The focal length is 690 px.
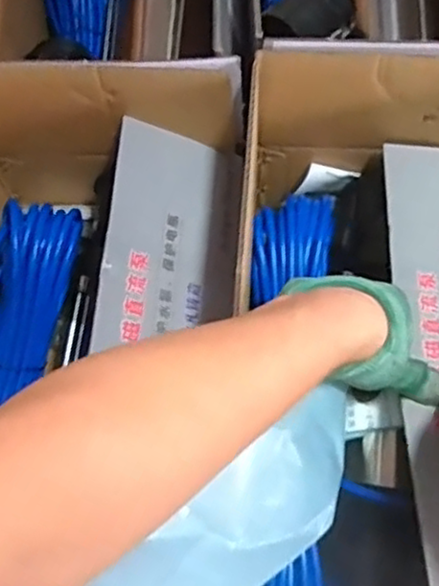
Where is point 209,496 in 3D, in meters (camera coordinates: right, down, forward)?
(-0.005, 0.110, 0.383)

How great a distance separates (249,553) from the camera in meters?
0.371

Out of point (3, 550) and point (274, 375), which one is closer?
point (3, 550)

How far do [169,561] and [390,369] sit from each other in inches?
7.32

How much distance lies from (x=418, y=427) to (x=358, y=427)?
61 millimetres

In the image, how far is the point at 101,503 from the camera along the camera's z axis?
27.5 centimetres

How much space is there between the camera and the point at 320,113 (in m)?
0.563

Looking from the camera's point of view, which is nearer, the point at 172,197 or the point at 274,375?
the point at 274,375

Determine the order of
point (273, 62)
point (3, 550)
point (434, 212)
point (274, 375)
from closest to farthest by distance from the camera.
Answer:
point (3, 550)
point (274, 375)
point (273, 62)
point (434, 212)

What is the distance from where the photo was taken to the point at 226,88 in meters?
0.515

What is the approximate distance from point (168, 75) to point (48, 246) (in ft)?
0.577

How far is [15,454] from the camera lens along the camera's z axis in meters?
0.253

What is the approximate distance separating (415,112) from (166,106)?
20.3 cm

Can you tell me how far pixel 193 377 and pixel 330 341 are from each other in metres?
0.102

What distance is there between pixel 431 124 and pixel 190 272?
0.776 feet

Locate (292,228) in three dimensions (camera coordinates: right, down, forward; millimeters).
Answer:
(64, -57, 600)

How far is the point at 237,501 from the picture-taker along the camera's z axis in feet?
1.269

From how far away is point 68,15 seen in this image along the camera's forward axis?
0.736 meters

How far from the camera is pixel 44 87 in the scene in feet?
1.699

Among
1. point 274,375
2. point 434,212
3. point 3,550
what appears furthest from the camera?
point 434,212

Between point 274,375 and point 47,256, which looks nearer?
point 274,375

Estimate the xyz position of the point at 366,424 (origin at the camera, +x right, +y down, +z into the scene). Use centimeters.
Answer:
(11.5, 10.2, 54.1)

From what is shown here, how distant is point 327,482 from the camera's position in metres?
0.426
